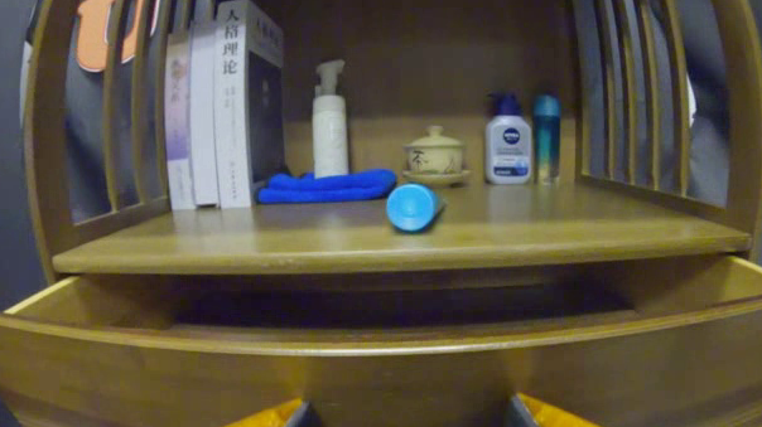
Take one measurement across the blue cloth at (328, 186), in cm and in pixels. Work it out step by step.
Actual span ≈ 14.7 cm
Edge pixels: (260, 190), (396, 183)
Span in pixels = √((396 − 260)² + (190 − 183)²) = 136 px
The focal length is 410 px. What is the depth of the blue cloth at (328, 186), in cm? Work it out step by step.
Distance from the camera = focal length × actual span / span in pixels = 410 × 14.7 / 136 = 44.3 cm
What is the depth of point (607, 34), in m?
0.39
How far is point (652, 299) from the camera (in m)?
0.33
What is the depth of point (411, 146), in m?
0.48
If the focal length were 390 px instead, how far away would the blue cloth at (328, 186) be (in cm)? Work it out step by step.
Distance from the camera = focal length × actual span / span in pixels = 390 × 14.7 / 136 = 42.2 cm
